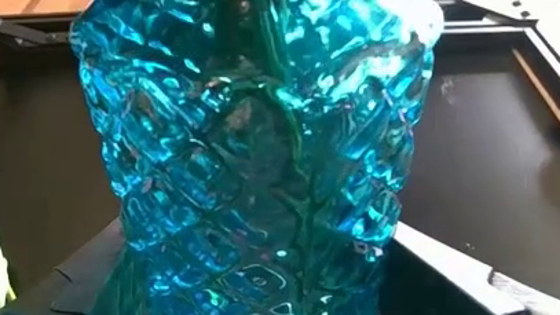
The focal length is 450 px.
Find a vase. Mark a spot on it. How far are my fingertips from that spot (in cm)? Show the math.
Where the fingertips would meet: at (277, 235), depth ≈ 10.9 cm
Vase: at (255, 54), depth ≈ 6.1 cm
Ahead = object depth - fingertip depth = 6.1 - 10.9 = -4.8 cm
Right of the fingertips ≈ -0.8 cm
Down from the fingertips ≈ -3.3 cm
Straight-line distance = sqrt(ahead^2 + right^2 + down^2) = sqrt((-4.8)^2 + (-0.8)^2 + (-3.3)^2) = 5.9 cm
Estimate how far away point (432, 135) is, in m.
0.356
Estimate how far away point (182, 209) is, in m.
0.072
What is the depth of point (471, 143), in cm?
34.6
